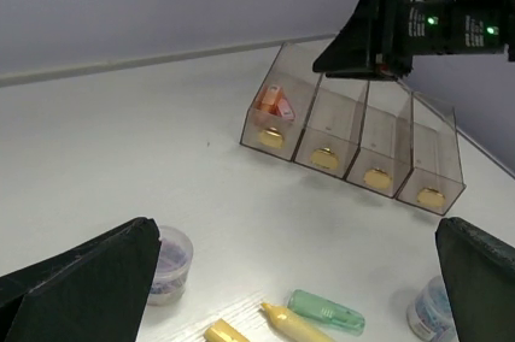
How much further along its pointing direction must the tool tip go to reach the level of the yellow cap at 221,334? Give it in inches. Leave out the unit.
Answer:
3.1
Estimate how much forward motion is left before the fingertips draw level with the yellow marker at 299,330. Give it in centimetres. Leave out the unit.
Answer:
9.4
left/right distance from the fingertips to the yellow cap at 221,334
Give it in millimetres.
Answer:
81 to the left
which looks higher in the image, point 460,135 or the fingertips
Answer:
point 460,135
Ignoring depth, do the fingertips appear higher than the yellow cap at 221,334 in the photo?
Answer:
yes
